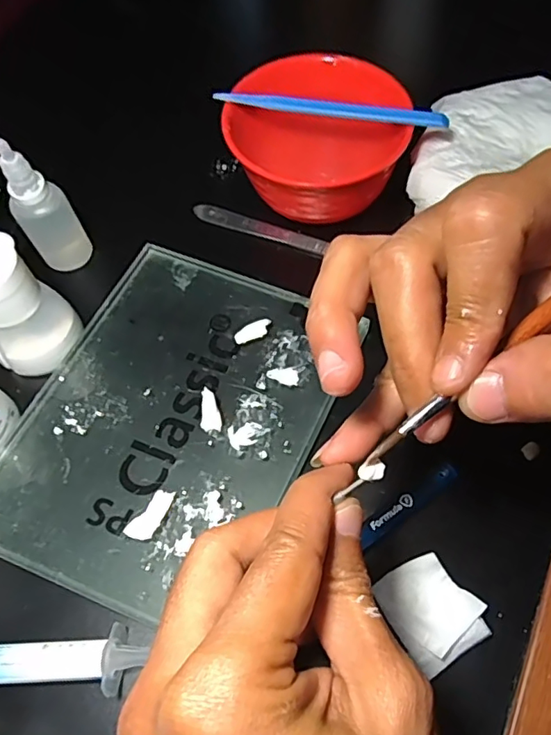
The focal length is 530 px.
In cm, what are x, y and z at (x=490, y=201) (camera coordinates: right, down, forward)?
(5.6, -4.0, 13.9)

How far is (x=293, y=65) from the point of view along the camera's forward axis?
0.370 meters

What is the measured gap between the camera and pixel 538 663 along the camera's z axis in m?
0.207

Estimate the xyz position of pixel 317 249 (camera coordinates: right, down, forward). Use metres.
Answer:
(0.030, -0.069, 0.358)

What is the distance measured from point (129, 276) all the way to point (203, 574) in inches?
9.53

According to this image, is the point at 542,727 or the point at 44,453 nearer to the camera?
the point at 542,727

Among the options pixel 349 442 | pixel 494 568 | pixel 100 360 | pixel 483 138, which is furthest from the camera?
pixel 483 138

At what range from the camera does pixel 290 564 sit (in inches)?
5.29

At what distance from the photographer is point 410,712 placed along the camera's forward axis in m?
0.119

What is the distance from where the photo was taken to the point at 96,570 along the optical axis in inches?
9.89

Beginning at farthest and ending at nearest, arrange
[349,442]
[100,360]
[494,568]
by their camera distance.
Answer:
[100,360]
[494,568]
[349,442]

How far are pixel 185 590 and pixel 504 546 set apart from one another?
0.564 feet

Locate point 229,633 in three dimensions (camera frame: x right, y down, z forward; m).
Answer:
(-0.011, 0.065, 0.119)

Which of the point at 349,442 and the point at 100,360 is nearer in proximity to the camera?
the point at 349,442

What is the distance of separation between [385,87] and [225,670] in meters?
0.351

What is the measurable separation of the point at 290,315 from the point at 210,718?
0.800 ft

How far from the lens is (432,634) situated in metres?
0.214

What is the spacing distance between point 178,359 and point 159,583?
0.128 meters

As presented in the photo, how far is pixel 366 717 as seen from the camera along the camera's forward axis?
118 millimetres

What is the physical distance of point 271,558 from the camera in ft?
0.448

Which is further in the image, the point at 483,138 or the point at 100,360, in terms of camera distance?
the point at 483,138

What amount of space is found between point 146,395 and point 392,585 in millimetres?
166

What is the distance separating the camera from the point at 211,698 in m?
0.107
